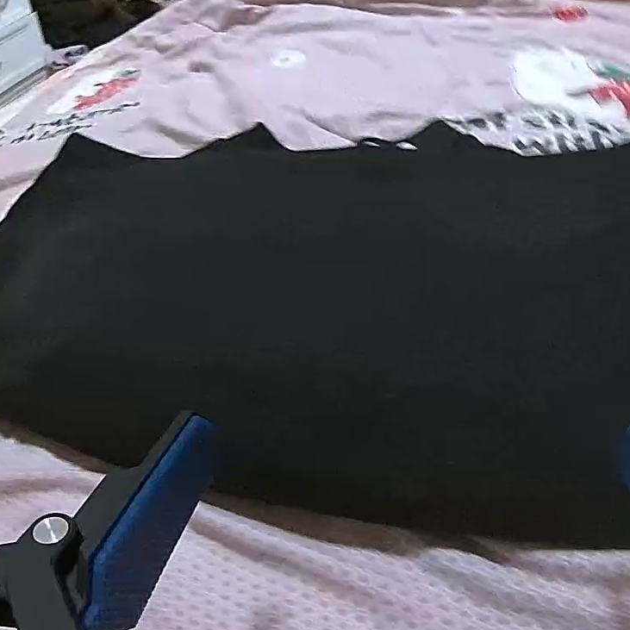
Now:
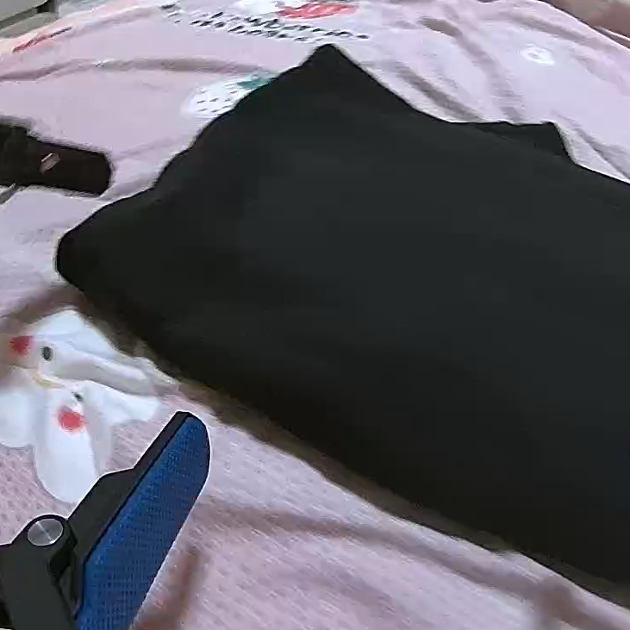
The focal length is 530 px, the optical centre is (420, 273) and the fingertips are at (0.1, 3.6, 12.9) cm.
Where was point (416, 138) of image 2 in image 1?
[148, 182]
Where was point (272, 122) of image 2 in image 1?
[34, 216]
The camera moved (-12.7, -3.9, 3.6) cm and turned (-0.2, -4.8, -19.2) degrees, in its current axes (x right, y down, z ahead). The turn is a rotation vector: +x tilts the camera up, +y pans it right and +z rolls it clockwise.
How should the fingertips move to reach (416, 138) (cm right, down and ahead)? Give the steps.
Match in image 1: (148, 182)
Lens distortion: too large to triangulate
Depth: about 28.3 cm
Right of the camera: about -0.2 cm
Down from the camera: about -7.4 cm
Offset = (right, down, depth) - fingertips = (-0.2, -7.4, 28.3) - (0.1, 3.6, 12.9) = (-0.3, -11.0, 15.4) cm
Between the fingers? no
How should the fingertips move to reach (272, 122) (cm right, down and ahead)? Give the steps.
Match in image 1: (34, 216)
Lens distortion: too large to triangulate
Depth: about 26.2 cm
Right of the camera: about -7.7 cm
Down from the camera: about -7.9 cm
Offset = (right, down, depth) - fingertips = (-7.7, -7.9, 26.2) - (0.1, 3.6, 12.9) = (-7.8, -11.5, 13.3) cm
Between the fingers? no
